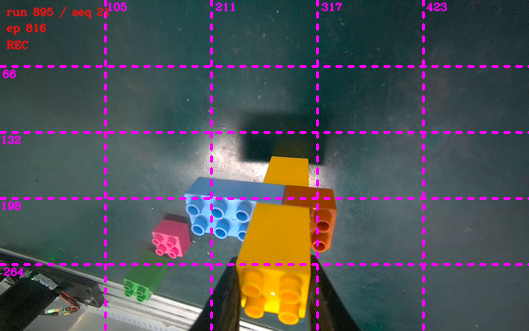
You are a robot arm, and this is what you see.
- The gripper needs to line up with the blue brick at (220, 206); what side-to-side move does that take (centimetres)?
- left by 2.7 cm
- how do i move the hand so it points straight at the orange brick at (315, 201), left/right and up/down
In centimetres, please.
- right by 2.6 cm, then up by 2.4 cm
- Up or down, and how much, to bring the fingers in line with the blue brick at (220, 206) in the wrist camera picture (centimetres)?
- up by 1.9 cm
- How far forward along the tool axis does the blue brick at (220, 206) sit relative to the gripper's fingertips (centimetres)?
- 2.2 cm
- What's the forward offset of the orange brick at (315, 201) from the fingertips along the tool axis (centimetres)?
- 2.1 cm
